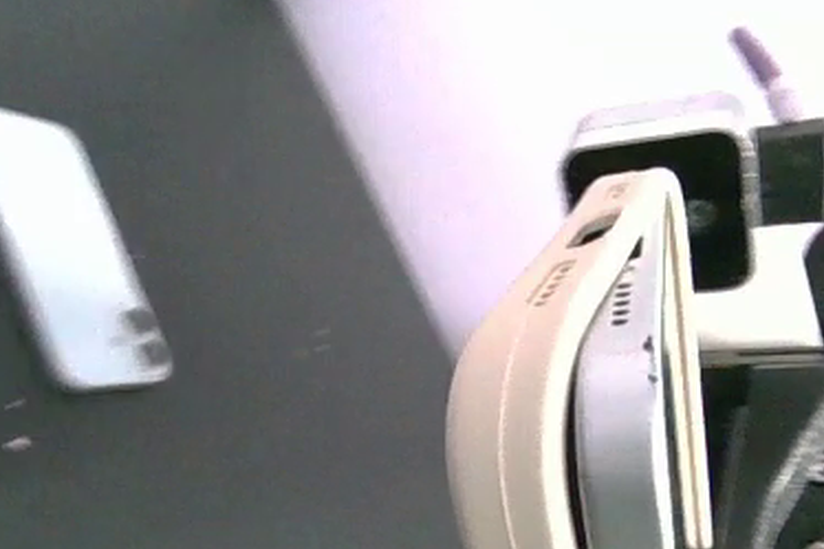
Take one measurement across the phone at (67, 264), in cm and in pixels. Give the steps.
Real size ~ 14.9 cm
Edge pixels: (0, 109), (121, 388)
Size in the image = sqrt((121 - 0)**2 + (388 - 109)**2) = 304 px
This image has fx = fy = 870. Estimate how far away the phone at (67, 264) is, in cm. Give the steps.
Distance = focal length * real size / size in the image = 870 * 14.9 / 304 = 42.6 cm
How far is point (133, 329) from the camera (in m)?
0.422
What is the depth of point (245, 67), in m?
0.686
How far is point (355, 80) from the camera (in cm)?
88.9
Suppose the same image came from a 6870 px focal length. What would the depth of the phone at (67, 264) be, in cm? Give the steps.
Distance = focal length * real size / size in the image = 6870 * 14.9 / 304 = 336.7 cm
